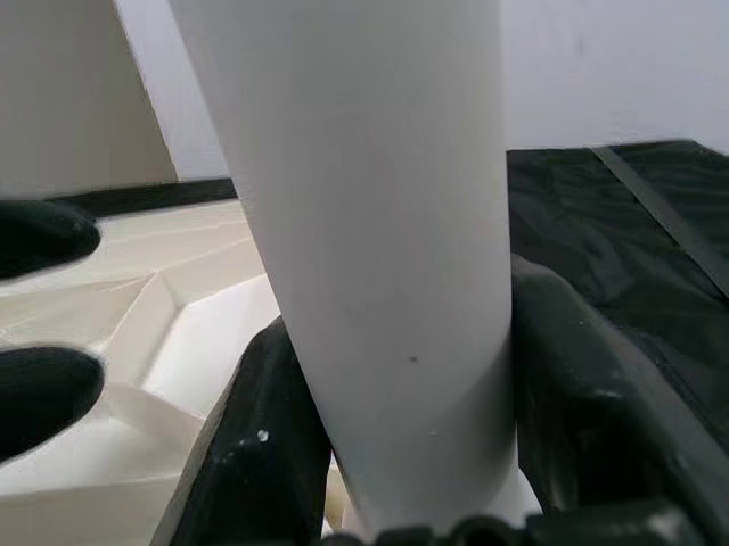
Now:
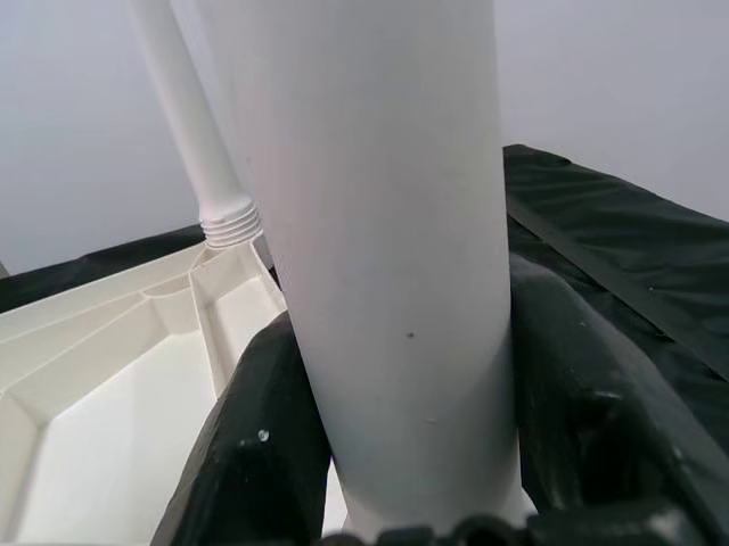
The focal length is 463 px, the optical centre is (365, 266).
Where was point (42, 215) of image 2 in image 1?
[211, 136]
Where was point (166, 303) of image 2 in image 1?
hidden
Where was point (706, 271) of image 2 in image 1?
out of view
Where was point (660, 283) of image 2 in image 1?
out of view
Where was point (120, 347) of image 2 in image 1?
[247, 260]
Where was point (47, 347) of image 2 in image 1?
[194, 246]
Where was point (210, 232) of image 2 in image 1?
hidden
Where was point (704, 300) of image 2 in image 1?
out of view
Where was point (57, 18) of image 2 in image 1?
out of view
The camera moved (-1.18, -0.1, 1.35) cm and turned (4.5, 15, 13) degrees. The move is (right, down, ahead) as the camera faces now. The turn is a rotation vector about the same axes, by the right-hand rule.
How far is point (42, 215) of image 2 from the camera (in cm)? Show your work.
In image 1: (211, 136)
Lens distortion: small
With the camera's turn undone = (211, 136) rotated by (-4.5, -15, -13) degrees = (39, 216)
Parallax in x = 39 − 42 = -3 px, too small to triangulate
Depth ≈ 50.0 cm
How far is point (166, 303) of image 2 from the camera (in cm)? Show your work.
In image 1: hidden, so can't triangulate
Depth ≈ 30.6 cm
